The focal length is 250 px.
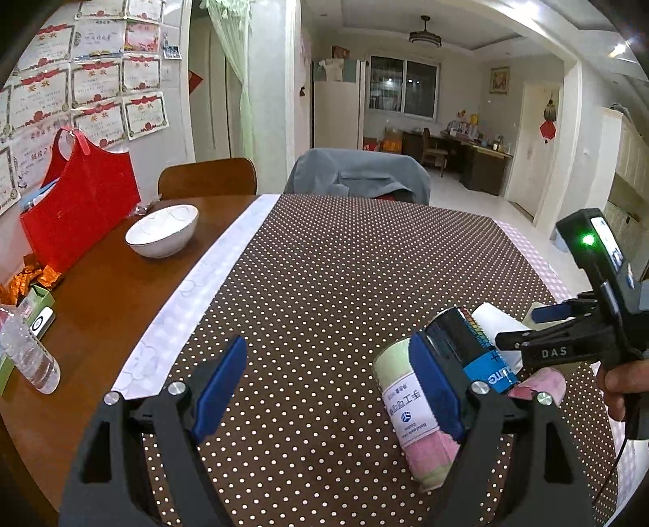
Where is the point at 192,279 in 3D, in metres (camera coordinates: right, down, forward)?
(-0.220, 0.012, 0.365)

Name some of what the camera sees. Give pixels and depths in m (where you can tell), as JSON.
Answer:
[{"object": "red bag", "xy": [81, 202]}, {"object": "white bowl", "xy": [162, 231], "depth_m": 0.461}]

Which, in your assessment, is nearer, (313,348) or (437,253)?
(313,348)

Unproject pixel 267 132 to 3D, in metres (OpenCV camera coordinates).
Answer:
(-0.531, -1.230, 1.914)

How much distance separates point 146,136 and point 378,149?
164.43 inches

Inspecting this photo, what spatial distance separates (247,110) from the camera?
171.5cm

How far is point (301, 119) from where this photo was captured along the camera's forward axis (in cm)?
233.6

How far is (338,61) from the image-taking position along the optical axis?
257.5 centimetres

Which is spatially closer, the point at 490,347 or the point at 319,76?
the point at 490,347

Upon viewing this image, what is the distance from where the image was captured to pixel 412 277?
0.379 m

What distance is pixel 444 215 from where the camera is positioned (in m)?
0.589

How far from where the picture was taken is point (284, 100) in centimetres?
175.2

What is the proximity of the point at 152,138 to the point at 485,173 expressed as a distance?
3.973 metres

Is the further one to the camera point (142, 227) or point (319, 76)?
point (319, 76)

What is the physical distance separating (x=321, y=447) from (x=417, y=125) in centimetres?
513.9

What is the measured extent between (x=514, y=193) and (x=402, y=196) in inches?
140.80

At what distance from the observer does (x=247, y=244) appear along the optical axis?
0.449m

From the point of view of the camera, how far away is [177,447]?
0.154 feet
